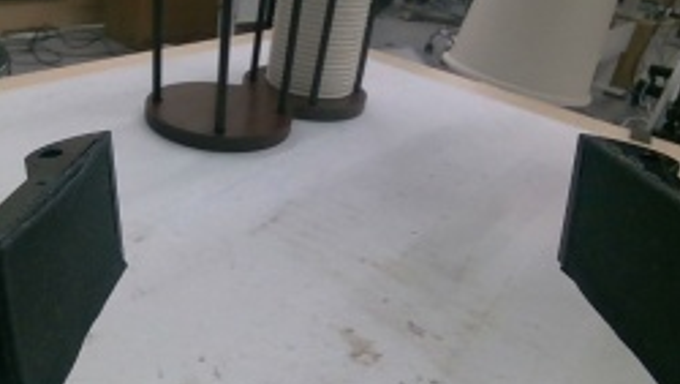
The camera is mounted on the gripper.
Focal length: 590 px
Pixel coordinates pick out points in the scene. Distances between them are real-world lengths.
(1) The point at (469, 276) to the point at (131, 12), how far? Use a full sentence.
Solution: Going straight from the point at (469, 276) to the point at (131, 12) covers 256.4 cm.
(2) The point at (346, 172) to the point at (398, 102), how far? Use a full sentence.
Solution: Going straight from the point at (346, 172) to the point at (398, 102) covers 17.3 cm.
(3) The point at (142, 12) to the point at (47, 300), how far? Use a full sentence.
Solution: Going straight from the point at (142, 12) to the point at (47, 300) covers 269.4 cm.
